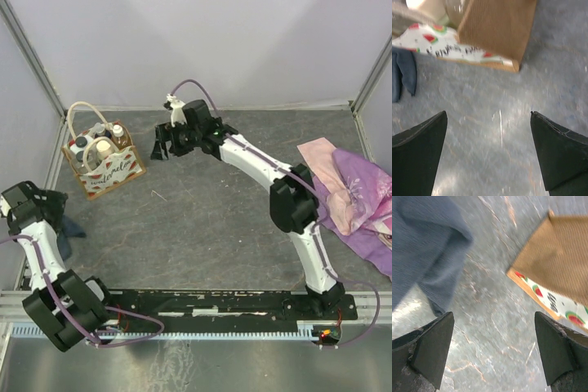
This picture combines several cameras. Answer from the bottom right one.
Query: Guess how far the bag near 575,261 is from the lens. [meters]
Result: 0.204
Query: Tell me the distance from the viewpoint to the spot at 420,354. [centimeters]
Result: 8.3
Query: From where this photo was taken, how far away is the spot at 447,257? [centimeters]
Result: 18.2
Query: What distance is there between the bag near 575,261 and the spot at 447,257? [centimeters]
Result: 16.1
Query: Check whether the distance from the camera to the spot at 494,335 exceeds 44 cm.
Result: No
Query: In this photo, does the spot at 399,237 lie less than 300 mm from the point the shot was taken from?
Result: Yes
